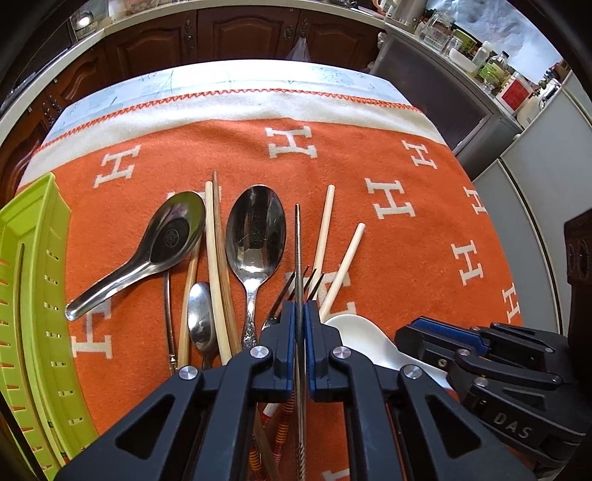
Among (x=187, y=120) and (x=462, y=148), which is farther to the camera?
(x=462, y=148)

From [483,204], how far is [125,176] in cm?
44.0

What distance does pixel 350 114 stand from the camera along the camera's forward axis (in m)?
0.243

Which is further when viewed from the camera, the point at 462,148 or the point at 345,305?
the point at 462,148

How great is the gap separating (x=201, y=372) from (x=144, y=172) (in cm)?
17.7

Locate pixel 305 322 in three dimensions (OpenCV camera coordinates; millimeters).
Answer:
(5, 34, 103)

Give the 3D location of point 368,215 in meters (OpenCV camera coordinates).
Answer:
(0.063, -0.030, 0.184)

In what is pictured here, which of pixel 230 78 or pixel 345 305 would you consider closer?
pixel 345 305

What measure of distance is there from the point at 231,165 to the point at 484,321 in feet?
0.964

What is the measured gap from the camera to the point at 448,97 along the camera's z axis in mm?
457

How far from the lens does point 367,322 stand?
0.464ft

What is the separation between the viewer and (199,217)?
0.425 feet

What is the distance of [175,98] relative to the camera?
0.204m

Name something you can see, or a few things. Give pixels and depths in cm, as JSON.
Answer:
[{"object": "small spoon", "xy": [201, 318], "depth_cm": 12.2}, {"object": "fork", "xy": [285, 292], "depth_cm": 14.6}, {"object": "steel soup spoon", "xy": [162, 241], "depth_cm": 13.3}, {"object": "thin metal chopstick", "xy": [298, 244], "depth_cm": 15.2}, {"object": "orange cloth", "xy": [389, 259], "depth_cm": 17.2}, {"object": "large ornate spoon", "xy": [255, 229], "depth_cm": 14.0}]

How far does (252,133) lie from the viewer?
195mm

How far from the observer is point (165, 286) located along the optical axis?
0.432ft

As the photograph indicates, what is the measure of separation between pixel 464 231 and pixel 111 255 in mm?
344

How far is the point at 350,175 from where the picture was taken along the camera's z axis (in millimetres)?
199
